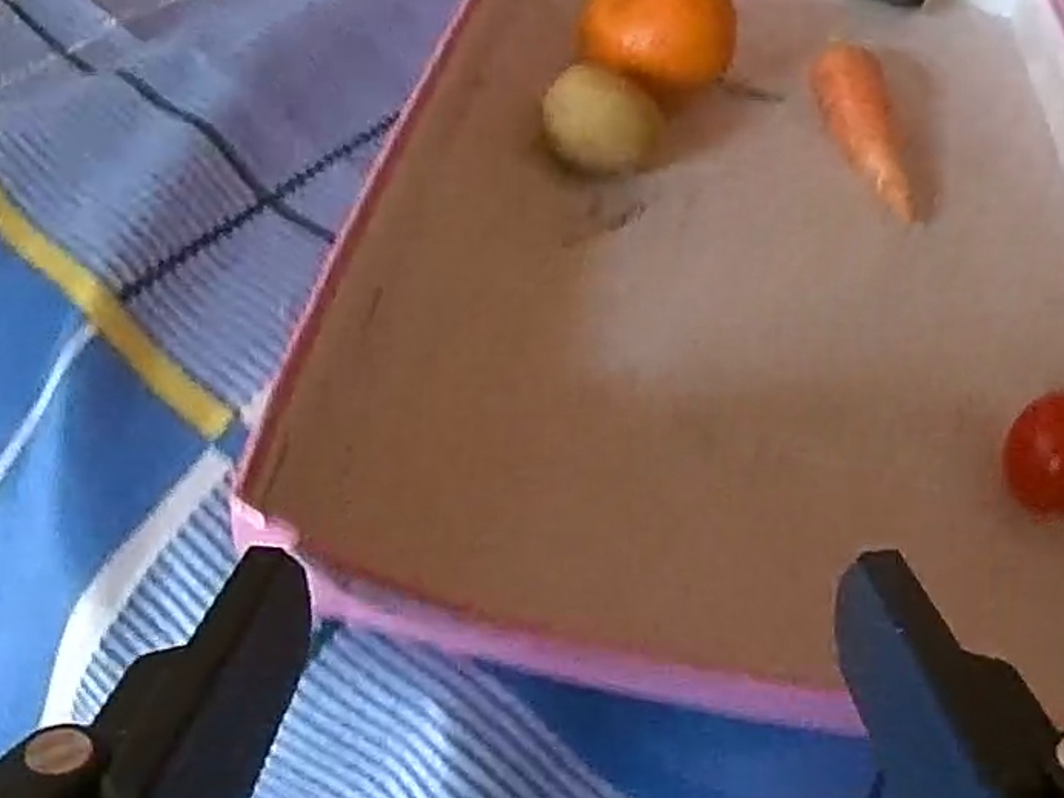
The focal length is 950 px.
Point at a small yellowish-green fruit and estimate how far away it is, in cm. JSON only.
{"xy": [605, 119], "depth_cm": 21.2}
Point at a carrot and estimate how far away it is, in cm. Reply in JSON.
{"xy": [863, 131], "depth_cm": 24.1}
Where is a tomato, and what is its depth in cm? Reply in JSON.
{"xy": [1063, 454], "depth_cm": 17.0}
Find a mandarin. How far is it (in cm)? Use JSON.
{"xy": [658, 19], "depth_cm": 22.7}
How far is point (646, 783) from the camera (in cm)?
14.1
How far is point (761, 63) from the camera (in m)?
0.274
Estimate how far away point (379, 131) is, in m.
0.226
